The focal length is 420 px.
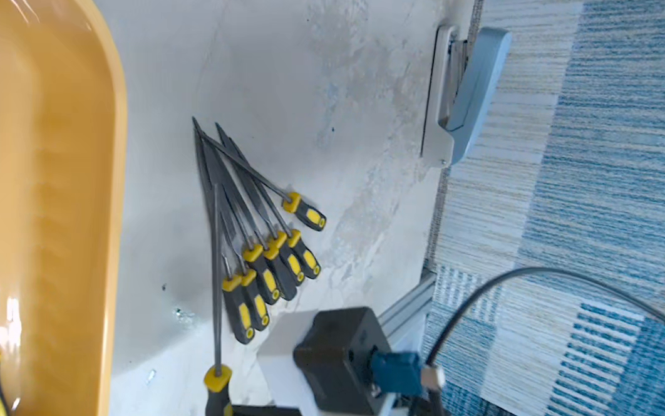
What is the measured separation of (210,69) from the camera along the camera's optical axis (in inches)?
10.76

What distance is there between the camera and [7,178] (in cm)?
16.9

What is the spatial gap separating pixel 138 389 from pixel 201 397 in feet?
0.243

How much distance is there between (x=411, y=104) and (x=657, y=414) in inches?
19.93

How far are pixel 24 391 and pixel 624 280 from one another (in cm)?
71.7

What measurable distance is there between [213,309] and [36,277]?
0.158 m

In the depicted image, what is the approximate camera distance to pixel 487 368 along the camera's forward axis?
77.2cm

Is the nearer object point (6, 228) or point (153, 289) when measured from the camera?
point (6, 228)

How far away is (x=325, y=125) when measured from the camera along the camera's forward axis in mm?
405

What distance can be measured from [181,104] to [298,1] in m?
0.135

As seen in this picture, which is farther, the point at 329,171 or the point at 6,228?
the point at 329,171

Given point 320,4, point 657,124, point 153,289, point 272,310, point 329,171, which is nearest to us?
point 153,289

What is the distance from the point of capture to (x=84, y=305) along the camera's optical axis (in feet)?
0.547

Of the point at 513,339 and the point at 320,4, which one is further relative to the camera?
the point at 513,339

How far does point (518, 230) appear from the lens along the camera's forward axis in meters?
0.725

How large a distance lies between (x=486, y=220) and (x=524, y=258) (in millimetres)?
72

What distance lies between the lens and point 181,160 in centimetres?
26.7

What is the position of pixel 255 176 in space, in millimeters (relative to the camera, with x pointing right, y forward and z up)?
(-62, 326, 23)

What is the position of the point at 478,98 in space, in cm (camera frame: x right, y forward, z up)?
(15.9, 56.5, 11.7)

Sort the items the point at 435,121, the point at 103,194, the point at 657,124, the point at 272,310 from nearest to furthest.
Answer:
the point at 103,194
the point at 272,310
the point at 435,121
the point at 657,124

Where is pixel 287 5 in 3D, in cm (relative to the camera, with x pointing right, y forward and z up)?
(-3.7, 32.8, 14.2)

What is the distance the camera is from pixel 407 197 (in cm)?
60.8

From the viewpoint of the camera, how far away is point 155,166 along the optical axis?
9.82 inches
